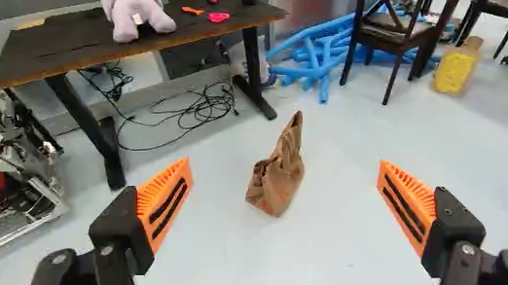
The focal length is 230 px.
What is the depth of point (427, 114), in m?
1.54
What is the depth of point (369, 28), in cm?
147.1
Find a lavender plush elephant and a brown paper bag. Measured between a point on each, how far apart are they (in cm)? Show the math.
Lavender plush elephant: at (136, 6), depth ~ 84.1 cm
Brown paper bag: at (276, 179), depth ~ 92.5 cm
Difference across the image ~ 83.1 cm
Depth difference = 92.5 - 84.1 = 8.4 cm
Total distance = sqrt(difference across the image**2 + depth difference**2) = sqrt(83.1**2 + 8.4**2) = 83.5 cm
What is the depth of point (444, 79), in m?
1.70
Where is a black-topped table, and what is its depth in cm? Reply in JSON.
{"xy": [53, 54], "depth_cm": 78.8}
